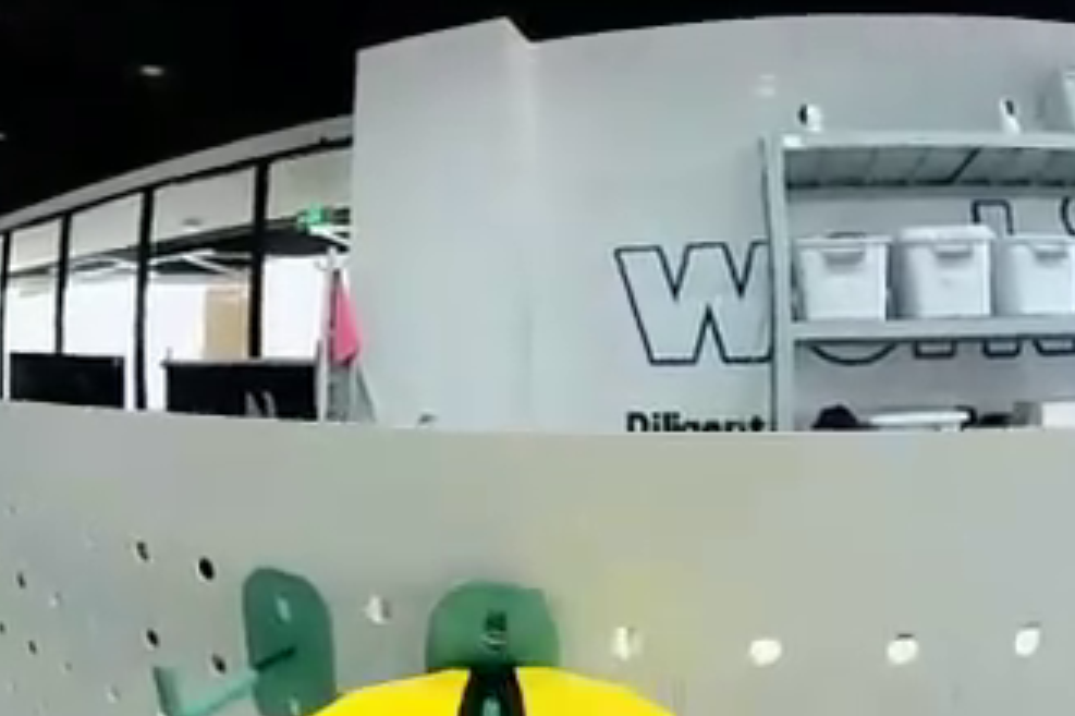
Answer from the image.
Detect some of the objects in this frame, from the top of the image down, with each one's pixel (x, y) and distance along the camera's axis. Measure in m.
1. white storage bin: [942, 272]; 1.653 m
2. white storage bin: [838, 276]; 1.801 m
3. black desktop monitor: [34, 377]; 2.495 m
4. black desktop monitor: [236, 387]; 3.434 m

